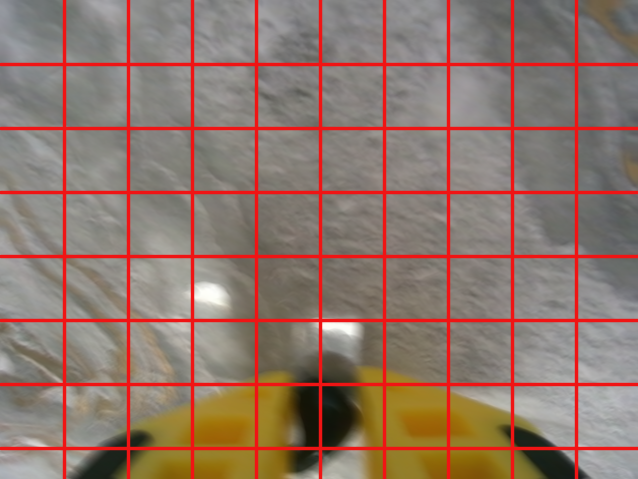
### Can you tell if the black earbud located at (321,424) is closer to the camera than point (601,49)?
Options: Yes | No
No

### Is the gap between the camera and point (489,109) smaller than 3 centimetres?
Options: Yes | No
No

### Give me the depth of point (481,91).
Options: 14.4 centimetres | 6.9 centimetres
6.9 centimetres

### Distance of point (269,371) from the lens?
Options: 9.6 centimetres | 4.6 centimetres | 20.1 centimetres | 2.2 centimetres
9.6 centimetres

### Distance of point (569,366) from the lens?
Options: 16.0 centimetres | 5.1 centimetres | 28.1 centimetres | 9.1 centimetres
9.1 centimetres

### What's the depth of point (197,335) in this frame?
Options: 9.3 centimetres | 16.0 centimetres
9.3 centimetres

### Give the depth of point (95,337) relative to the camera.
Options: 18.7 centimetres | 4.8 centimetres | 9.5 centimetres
9.5 centimetres

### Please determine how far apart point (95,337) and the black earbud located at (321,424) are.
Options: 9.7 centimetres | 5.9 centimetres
5.9 centimetres

